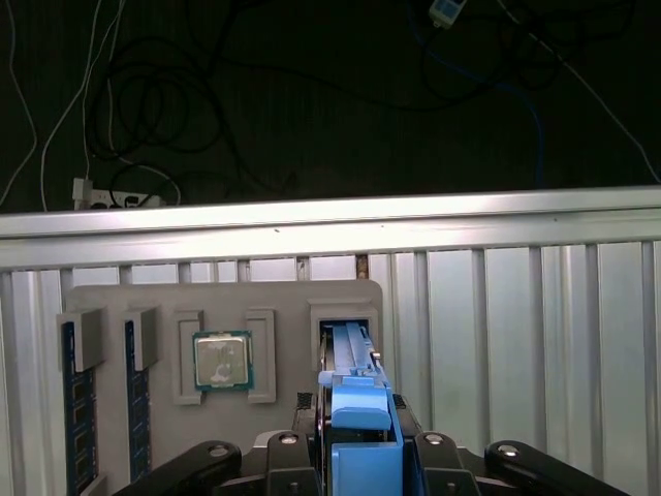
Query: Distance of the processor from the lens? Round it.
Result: 25 centimeters
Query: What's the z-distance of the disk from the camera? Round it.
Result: 19 centimeters
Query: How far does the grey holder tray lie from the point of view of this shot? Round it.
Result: 27 centimeters
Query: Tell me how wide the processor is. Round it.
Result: 4 centimeters
